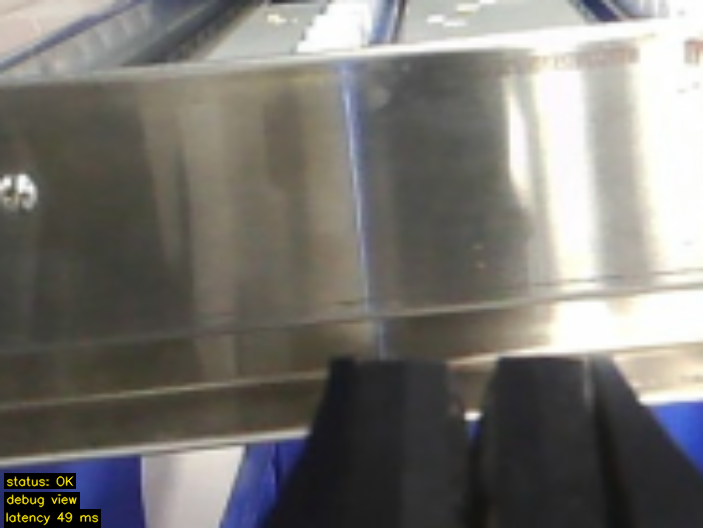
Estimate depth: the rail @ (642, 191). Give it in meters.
Somewhere near 0.26 meters.
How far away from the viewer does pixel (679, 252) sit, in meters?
Looks like 0.27 meters.
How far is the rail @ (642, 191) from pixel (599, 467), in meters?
0.18 meters
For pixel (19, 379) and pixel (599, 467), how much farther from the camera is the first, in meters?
by 0.19 meters
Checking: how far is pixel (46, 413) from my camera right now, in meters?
Approximately 0.30 meters.
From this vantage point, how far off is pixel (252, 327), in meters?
It's 0.28 meters away.
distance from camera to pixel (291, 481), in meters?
I'd estimate 0.10 meters.
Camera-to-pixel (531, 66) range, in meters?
Maybe 0.25 meters.
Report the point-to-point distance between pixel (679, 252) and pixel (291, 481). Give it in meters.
That's roughly 0.19 meters.
